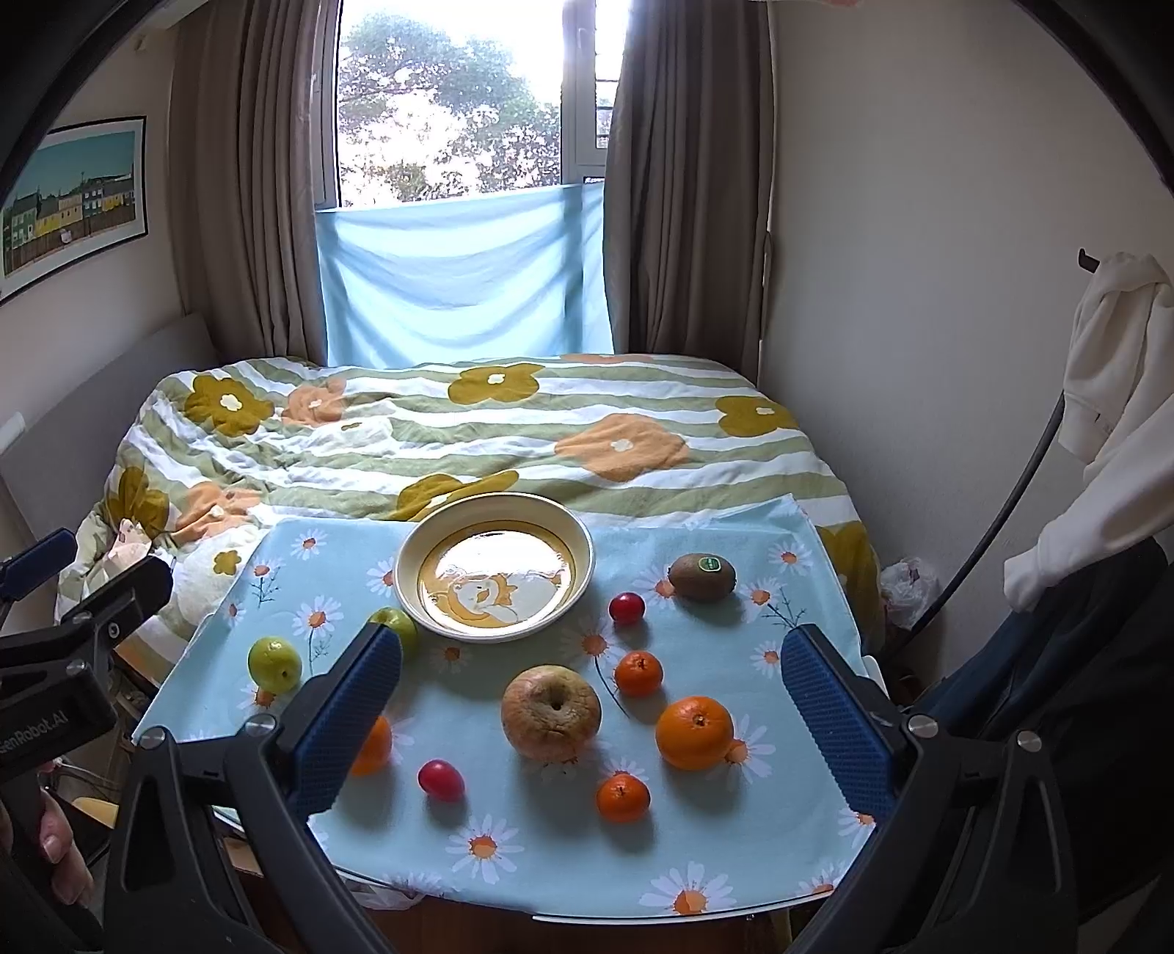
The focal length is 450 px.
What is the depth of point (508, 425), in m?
1.070
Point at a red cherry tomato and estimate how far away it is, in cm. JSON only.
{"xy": [626, 607], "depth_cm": 39.8}
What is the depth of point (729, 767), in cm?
29.2
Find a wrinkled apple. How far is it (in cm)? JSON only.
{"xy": [551, 712], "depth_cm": 28.0}
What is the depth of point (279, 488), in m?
0.910
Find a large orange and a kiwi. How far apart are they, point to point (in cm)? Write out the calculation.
Large orange: at (694, 732), depth ≈ 28.0 cm
Kiwi: at (701, 577), depth ≈ 41.3 cm
Gap across the image ≈ 9.6 cm
Depth gap = 41.3 − 28.0 = 13.3 cm
Total distance = √(gap across the image² + depth gap²) = √(9.6² + 13.3²) = 16.4 cm
